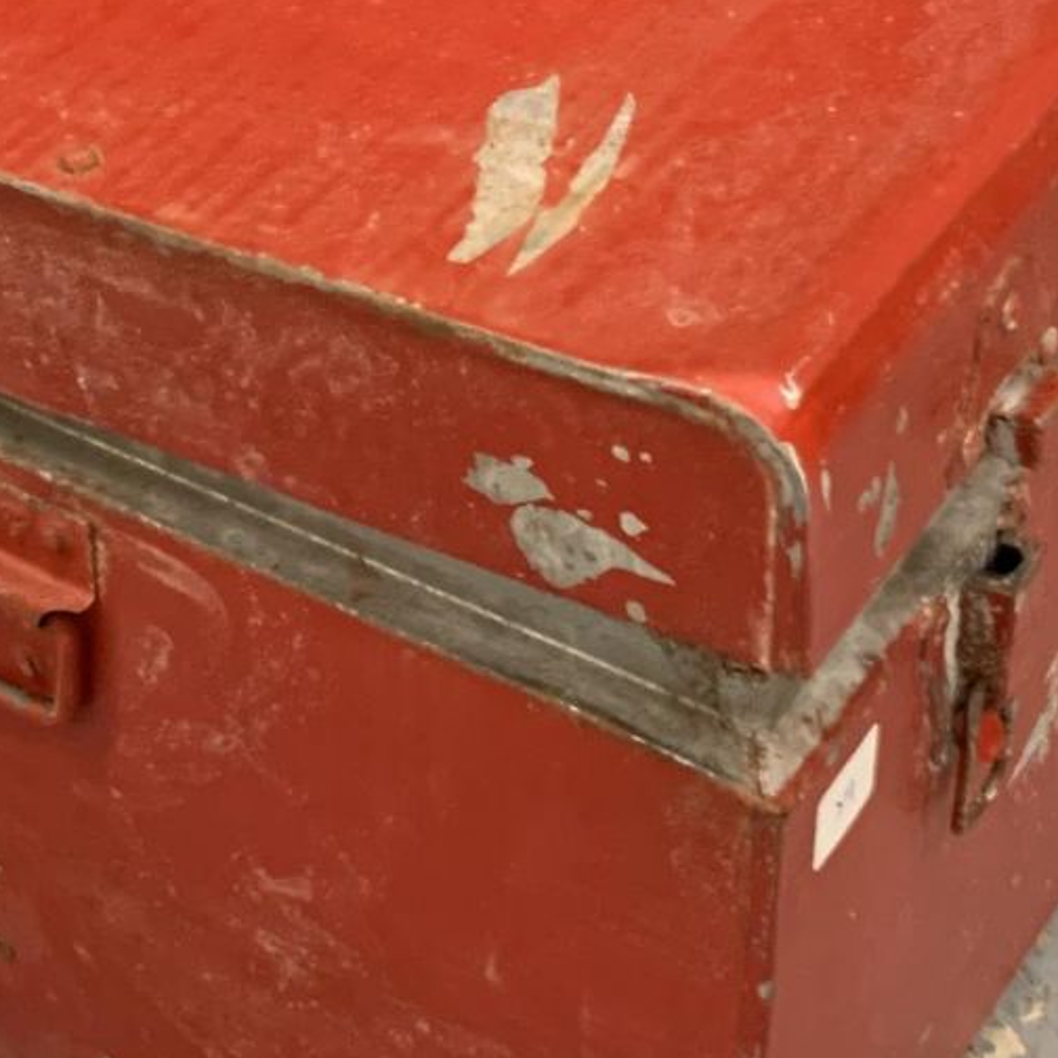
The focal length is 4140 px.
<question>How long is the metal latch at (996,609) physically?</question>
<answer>11.0 cm</answer>
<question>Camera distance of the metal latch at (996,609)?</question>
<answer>94.5 cm</answer>
